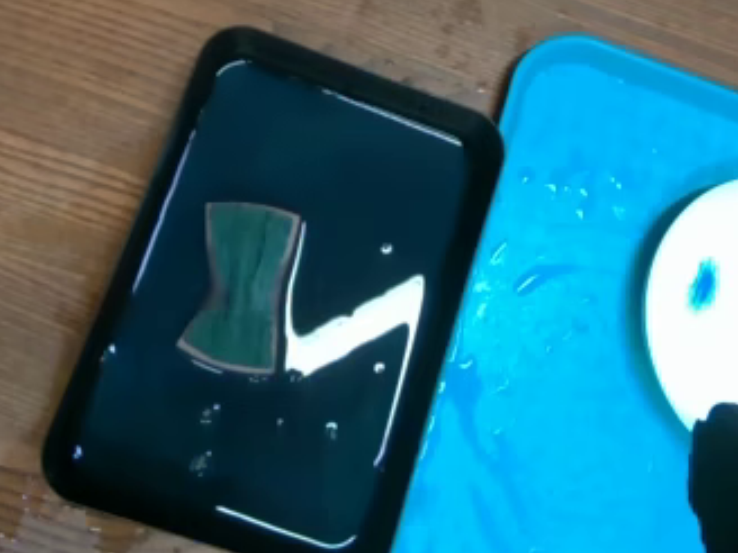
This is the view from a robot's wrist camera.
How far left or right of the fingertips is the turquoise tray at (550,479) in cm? right: 12 centimeters
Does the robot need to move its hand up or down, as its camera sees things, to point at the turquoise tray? down
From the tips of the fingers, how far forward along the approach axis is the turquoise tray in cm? 24 centimeters
